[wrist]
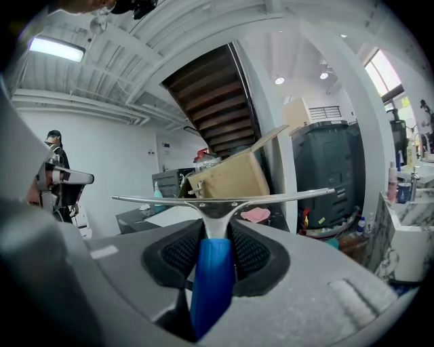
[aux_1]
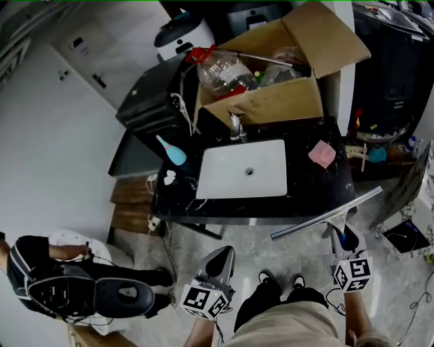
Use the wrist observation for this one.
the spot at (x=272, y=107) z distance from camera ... 2.3 feet
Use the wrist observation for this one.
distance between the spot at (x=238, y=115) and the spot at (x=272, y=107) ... 4.3 feet
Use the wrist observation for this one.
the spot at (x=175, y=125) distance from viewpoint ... 9.3 feet
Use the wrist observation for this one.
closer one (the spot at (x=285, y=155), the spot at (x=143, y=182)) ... the spot at (x=285, y=155)
